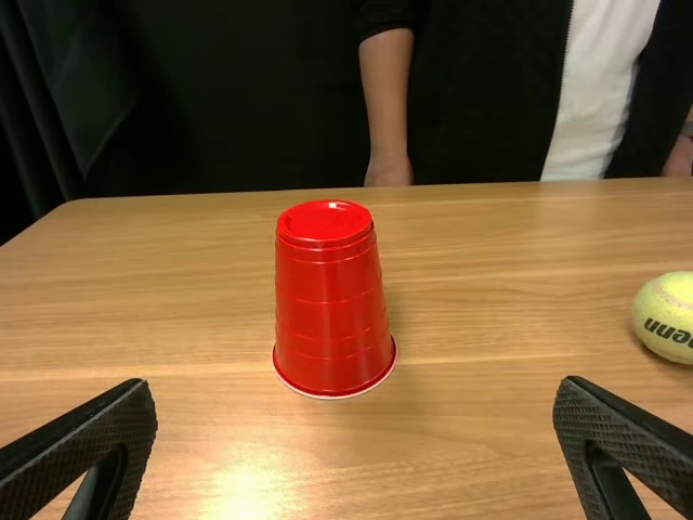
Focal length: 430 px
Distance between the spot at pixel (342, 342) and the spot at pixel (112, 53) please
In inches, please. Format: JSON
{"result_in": 23}
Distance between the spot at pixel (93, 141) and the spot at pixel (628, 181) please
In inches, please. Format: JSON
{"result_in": 32}
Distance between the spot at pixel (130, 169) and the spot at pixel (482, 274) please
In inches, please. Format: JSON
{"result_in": 23}
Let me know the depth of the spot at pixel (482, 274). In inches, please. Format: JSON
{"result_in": 16}
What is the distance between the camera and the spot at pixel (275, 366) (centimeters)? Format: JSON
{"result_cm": 32}
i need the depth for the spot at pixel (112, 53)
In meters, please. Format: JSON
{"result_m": 0.61}
